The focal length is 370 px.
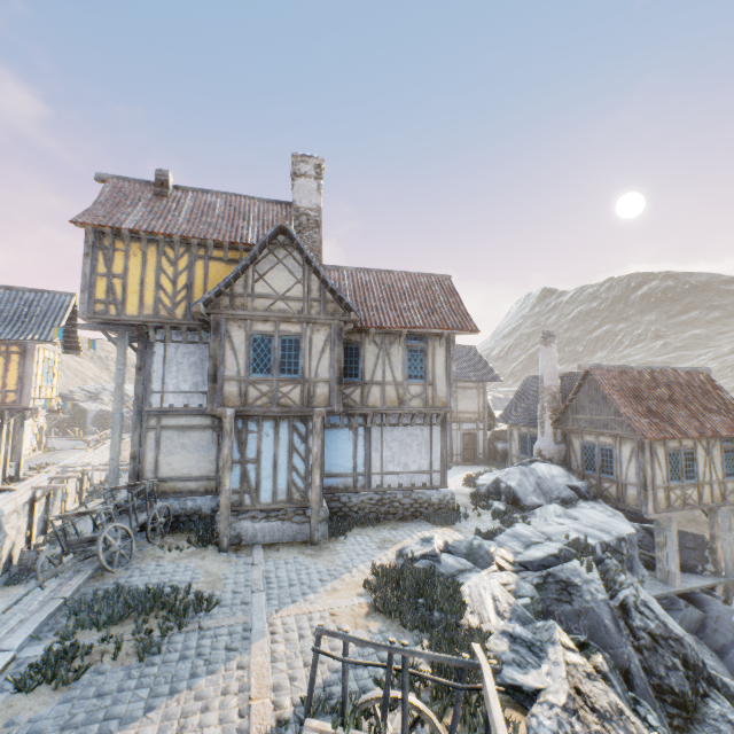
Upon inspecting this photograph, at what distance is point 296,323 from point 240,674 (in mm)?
8715

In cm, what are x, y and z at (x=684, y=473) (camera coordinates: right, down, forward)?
(1297, 434, 1501)

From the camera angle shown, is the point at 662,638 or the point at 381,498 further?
the point at 381,498

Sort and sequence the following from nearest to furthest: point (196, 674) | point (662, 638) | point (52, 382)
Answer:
point (196, 674), point (662, 638), point (52, 382)

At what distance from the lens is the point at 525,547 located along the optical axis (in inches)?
414

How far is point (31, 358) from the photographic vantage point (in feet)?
57.0

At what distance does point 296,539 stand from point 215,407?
4802mm

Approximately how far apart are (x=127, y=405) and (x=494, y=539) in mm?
56422

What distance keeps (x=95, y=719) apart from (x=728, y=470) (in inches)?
872

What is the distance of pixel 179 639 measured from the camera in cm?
671

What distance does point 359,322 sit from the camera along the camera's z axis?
13195mm

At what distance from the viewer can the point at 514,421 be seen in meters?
22.3

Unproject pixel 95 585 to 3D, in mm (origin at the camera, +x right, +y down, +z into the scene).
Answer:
(-6369, 5130, 8617)

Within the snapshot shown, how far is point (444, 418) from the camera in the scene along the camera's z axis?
14492mm

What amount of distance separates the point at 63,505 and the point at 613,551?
1130 inches

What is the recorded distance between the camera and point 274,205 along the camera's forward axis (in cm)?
1581

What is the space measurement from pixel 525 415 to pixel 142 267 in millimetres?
20471

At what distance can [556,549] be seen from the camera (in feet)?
33.3

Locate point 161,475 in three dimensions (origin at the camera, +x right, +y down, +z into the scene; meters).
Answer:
(-7.08, 3.73, 12.62)

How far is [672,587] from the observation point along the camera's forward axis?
1472 cm

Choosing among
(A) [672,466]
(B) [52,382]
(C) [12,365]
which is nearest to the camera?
(A) [672,466]

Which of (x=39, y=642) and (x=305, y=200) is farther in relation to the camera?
(x=305, y=200)

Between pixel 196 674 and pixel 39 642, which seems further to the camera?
pixel 39 642
